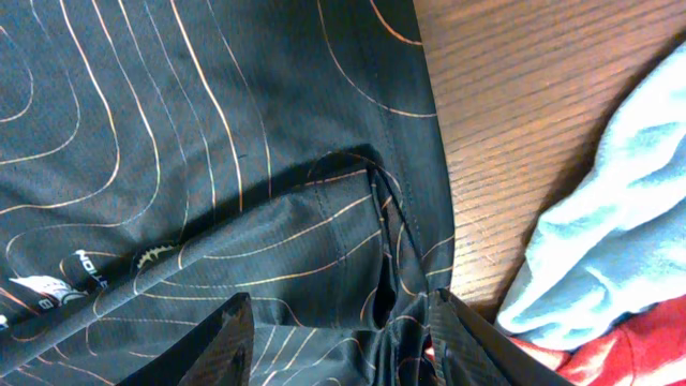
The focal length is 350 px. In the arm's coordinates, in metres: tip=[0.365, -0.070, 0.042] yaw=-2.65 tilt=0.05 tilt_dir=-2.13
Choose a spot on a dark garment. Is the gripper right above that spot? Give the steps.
Dark garment: at (222, 161)
Where the gripper would land: (335, 230)
Error right in the image ≈ -0.043 m
Error up in the image ≈ 0.028 m
Image right, in the arm's axes = (cos(yaw), sin(yaw)) = (cos(-2.65), sin(-2.65)) = (-0.882, -0.472)
Image up, in the arm's axes = (-sin(yaw), cos(yaw)) = (0.472, -0.882)
Move = error right × image right + error up × image up = -0.043 × (-0.882, -0.472) + 0.028 × (0.472, -0.882) = (0.051, -0.004) m
Target = tip + move = (0.365, -0.070) + (0.051, -0.004) = (0.416, -0.074) m
Distance to move = √(0.051² + (-0.004)²) = 0.051 m
Lined up (within 0.02 m)? 0.051 ≥ 0.02, so no
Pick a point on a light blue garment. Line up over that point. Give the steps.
Light blue garment: at (604, 268)
Where the gripper would land: (335, 230)
Error right in the image ≈ 0.108 m
Error up in the image ≈ -0.014 m
Image right, in the arm's axes = (cos(yaw), sin(yaw)) = (cos(-2.65), sin(-2.65)) = (-0.882, -0.472)
Image up, in the arm's axes = (-sin(yaw), cos(yaw)) = (0.472, -0.882)
Move = error right × image right + error up × image up = 0.108 × (-0.882, -0.472) + (-0.014) × (0.472, -0.882) = (-0.102, -0.039) m
Target = tip + move = (0.365, -0.070) + (-0.102, -0.039) = (0.263, -0.109) m
Distance to move = √((-0.102)² + (-0.039)²) = 0.109 m
Already lined up (within 0.02 m)? 0.109 ≥ 0.02, so no
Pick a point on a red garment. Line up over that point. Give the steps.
Red garment: at (635, 357)
Where the gripper would land: (335, 230)
Error right in the image ≈ 0.128 m
Error up in the image ≈ -0.054 m
Image right, in the arm's axes = (cos(yaw), sin(yaw)) = (cos(-2.65), sin(-2.65)) = (-0.882, -0.472)
Image up, in the arm's axes = (-sin(yaw), cos(yaw)) = (0.472, -0.882)
Move = error right × image right + error up × image up = 0.128 × (-0.882, -0.472) + (-0.054) × (0.472, -0.882) = (-0.138, -0.013) m
Target = tip + move = (0.365, -0.070) + (-0.138, -0.013) = (0.227, -0.083) m
Distance to move = √((-0.138)² + (-0.013)²) = 0.139 m
Already lined up (within 0.02 m)? 0.139 ≥ 0.02, so no
